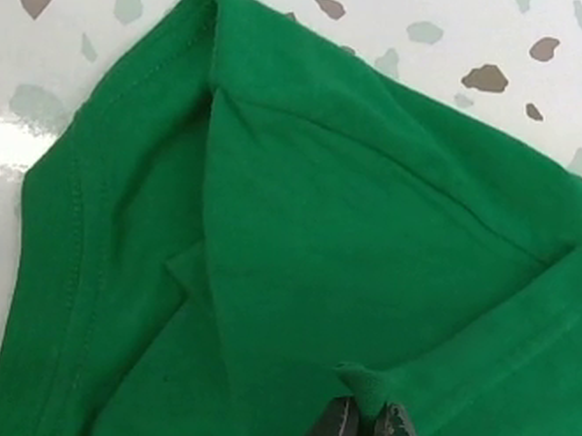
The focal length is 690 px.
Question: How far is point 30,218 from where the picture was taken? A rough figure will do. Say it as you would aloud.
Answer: twenty-two centimetres

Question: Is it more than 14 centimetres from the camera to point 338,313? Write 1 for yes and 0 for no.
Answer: 1

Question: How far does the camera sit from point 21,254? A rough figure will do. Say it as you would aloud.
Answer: twenty-two centimetres

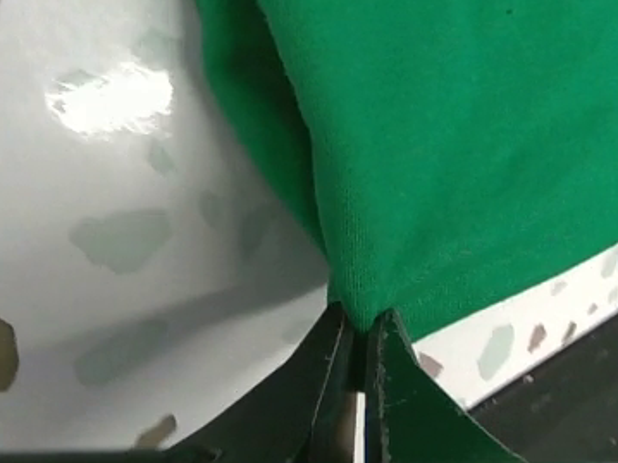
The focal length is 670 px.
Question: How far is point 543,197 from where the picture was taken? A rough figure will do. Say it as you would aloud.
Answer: eighteen centimetres

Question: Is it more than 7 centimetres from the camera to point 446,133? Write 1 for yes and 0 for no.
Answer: 1

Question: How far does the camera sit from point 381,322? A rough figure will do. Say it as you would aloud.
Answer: thirteen centimetres

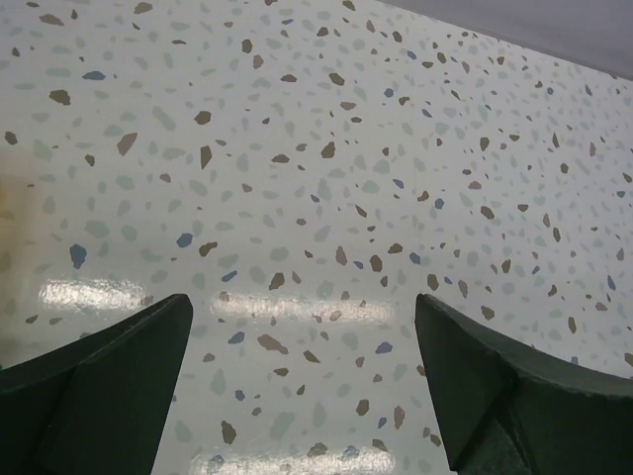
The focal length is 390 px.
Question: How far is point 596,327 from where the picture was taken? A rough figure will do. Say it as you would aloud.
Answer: forty-nine centimetres

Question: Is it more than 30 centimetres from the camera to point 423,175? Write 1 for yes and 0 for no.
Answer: 1

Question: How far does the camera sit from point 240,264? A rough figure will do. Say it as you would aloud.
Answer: thirty-seven centimetres

